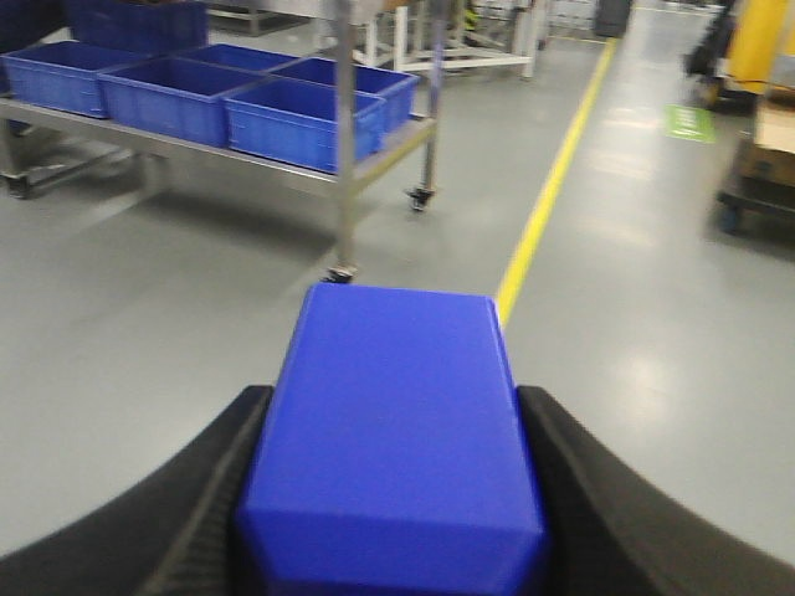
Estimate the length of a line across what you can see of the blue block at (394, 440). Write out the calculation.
True size ≈ 4.3 cm
Endpoints: (261, 440), (523, 440)
Size in pixels = 523 − 261 = 262 px
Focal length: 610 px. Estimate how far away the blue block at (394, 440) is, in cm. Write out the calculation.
Distance = focal length × true size ÷ size in pixels = 610 × 4.3 ÷ 262 = 10.0 cm
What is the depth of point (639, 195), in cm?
286.7
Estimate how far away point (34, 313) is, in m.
1.777
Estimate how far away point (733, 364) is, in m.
1.831
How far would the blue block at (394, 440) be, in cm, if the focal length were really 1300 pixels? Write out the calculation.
Distance = focal length × true size ÷ size in pixels = 1300 × 4.3 ÷ 262 = 21.3 cm
